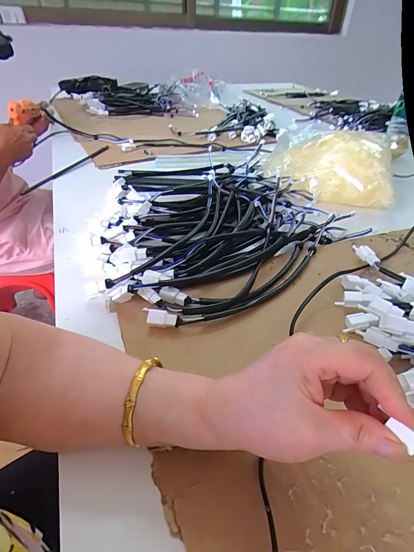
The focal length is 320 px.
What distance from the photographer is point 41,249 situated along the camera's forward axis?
0.887 m

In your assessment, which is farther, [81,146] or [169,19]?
[169,19]

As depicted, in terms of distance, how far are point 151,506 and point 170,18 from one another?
2506 millimetres

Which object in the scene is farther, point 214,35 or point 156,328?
point 214,35

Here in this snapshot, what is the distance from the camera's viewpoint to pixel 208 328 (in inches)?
12.97

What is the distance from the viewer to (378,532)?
203mm

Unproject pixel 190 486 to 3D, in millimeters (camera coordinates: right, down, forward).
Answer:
(-11, 146, 219)

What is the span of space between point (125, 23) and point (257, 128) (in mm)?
1760

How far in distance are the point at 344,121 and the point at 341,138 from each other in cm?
53.9

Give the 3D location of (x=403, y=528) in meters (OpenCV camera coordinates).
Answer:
(0.128, 0.164, 0.205)

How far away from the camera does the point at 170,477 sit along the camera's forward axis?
225 mm

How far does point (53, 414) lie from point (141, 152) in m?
0.680

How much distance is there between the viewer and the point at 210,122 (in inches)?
41.09

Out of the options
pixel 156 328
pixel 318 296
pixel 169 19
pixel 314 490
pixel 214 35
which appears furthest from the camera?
pixel 214 35

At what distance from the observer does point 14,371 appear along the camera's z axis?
219 millimetres

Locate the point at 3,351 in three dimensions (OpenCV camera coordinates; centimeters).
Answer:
(-14.5, 5.4, 22.5)

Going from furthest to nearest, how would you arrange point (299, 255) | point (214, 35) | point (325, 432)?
point (214, 35) → point (299, 255) → point (325, 432)

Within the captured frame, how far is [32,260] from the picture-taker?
0.894 m

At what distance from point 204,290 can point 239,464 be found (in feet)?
0.628

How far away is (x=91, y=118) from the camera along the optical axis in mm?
1025

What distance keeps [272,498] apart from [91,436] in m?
0.129

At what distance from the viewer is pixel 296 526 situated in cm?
20.3

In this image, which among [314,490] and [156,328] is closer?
[314,490]
